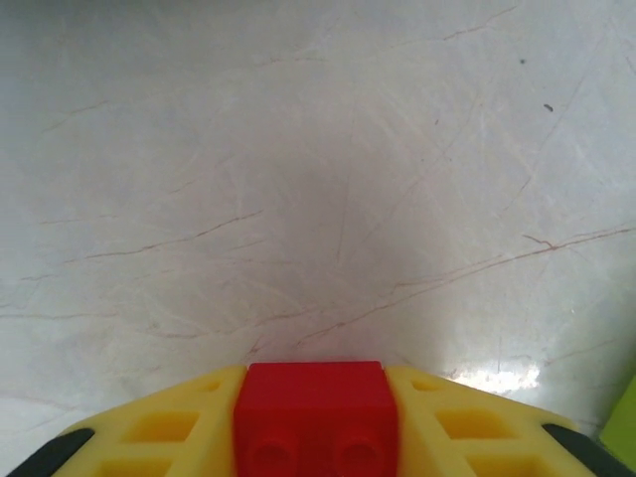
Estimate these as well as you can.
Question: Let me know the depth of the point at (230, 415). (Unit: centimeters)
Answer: 7.3 cm from the camera.

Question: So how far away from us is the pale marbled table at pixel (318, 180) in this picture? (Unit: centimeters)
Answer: Looks like 9.1 cm.

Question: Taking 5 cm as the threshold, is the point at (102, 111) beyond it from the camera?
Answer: Yep.

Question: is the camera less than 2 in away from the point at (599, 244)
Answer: Nope.

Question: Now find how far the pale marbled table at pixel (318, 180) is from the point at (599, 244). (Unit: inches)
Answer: Around 2.7 in, point to point.

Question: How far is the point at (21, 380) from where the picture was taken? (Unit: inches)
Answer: 3.9 in from the camera.

